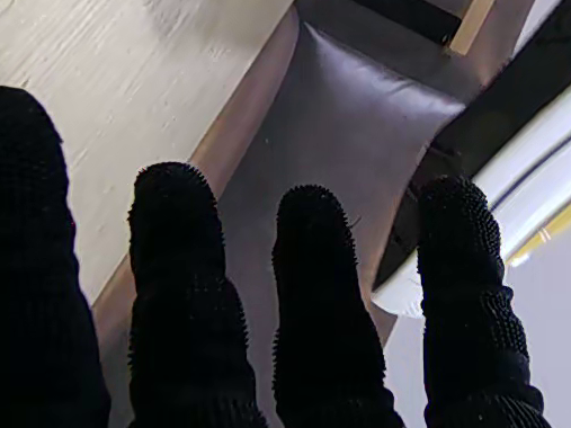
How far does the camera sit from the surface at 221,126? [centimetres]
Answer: 55.7 centimetres
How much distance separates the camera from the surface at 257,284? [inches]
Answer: 20.5 inches
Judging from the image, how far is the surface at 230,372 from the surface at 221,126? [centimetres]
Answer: 48.0 centimetres
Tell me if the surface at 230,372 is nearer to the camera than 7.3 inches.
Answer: Yes
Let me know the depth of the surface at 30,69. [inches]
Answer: 10.3 inches
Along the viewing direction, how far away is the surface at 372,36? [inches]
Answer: 23.4 inches
